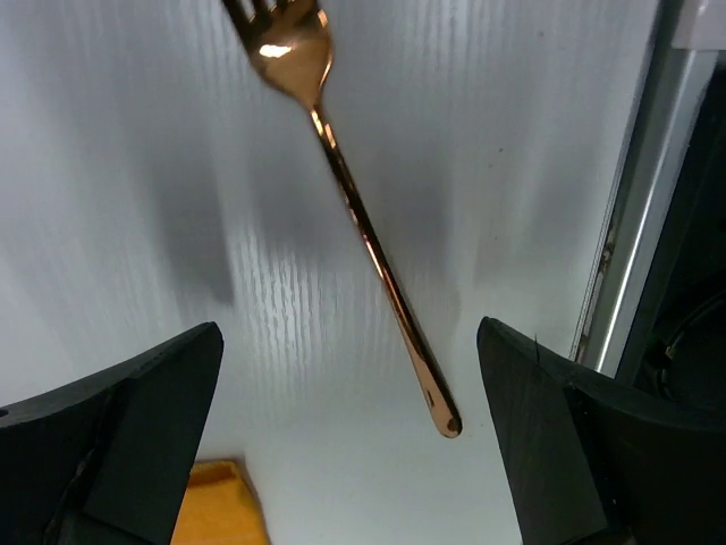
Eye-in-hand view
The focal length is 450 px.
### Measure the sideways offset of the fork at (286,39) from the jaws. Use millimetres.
Maybe 16 mm to the left.

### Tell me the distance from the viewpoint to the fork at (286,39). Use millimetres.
122 mm, roughly.

